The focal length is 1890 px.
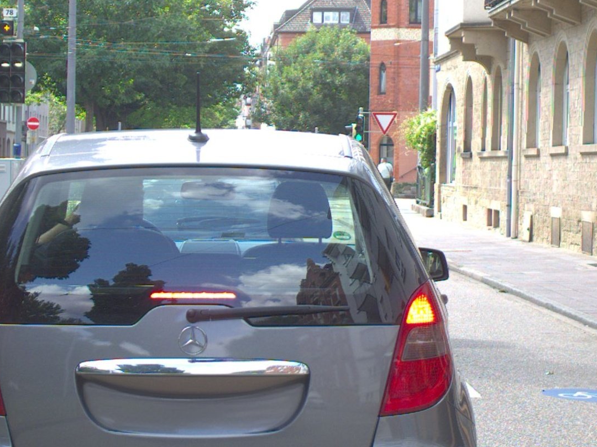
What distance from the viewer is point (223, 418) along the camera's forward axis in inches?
218

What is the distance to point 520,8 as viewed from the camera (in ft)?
119

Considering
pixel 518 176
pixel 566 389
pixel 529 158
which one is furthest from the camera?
pixel 518 176

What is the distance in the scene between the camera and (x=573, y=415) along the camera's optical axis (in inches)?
461

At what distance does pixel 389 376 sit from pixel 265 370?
370 millimetres

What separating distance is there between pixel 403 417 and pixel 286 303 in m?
0.65

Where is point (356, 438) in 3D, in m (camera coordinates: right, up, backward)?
(0.17, -0.63, -5.59)

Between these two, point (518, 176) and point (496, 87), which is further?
point (496, 87)

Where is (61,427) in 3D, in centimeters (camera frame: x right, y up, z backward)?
(-69, -59, -554)

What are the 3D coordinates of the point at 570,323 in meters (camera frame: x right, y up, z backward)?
(2.72, -1.00, -18.97)

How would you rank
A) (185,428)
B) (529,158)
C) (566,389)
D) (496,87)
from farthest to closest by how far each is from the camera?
(496,87) → (529,158) → (566,389) → (185,428)

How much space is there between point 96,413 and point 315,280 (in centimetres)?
83

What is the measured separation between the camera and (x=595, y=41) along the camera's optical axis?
32994 mm

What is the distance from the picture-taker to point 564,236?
35.5m

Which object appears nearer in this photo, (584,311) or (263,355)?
(263,355)

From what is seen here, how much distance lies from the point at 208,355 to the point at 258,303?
519 millimetres

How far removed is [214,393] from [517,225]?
36.2m

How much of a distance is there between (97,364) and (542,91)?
33464 mm

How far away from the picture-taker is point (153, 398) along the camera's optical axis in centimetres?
556

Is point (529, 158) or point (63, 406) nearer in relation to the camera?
point (63, 406)

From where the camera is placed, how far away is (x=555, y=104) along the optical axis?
38280 mm

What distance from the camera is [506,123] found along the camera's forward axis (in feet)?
143

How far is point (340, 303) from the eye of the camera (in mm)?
6087
